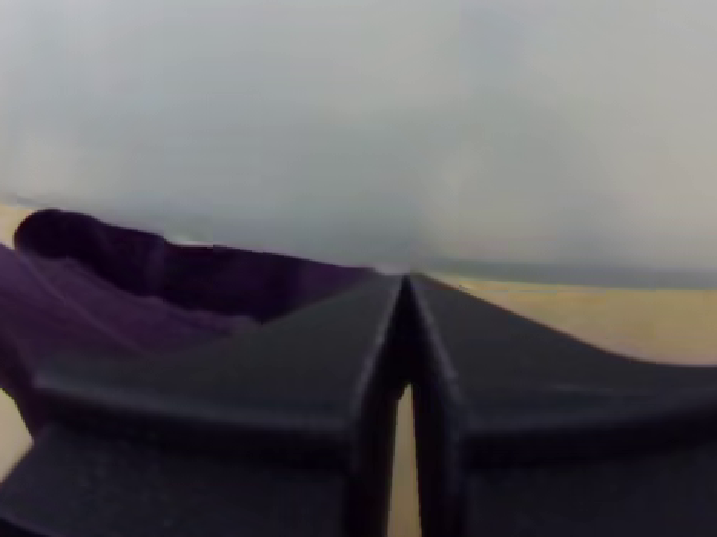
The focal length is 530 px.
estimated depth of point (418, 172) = 0.535m.
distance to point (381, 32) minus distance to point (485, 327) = 0.356m.
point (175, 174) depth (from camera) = 0.604m.
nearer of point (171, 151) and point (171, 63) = Point (171, 63).
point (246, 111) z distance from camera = 0.516m.
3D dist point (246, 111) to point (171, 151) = 0.124m.
